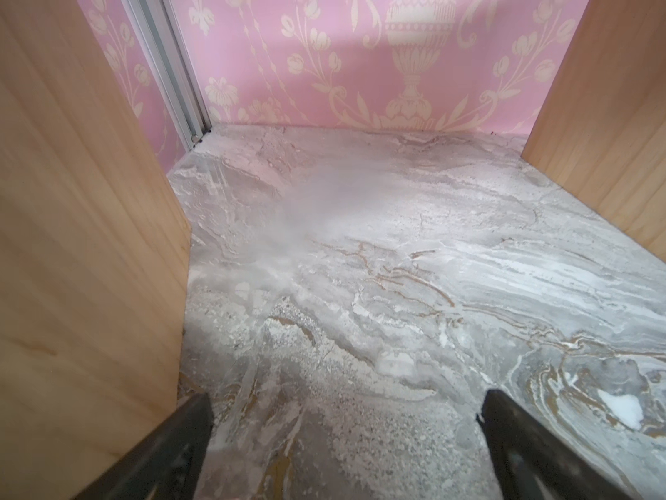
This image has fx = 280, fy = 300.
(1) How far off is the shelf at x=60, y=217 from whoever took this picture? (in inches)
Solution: roughly 4.4 inches
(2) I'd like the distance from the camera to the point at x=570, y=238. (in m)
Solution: roughly 0.236 meters
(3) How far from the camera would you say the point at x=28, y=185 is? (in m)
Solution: roughly 0.099 meters
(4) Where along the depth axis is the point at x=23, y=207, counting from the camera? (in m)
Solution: roughly 0.095 meters
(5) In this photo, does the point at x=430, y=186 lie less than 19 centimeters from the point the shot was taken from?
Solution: nope
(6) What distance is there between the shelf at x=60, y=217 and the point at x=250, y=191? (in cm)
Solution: roughly 19.4 centimeters
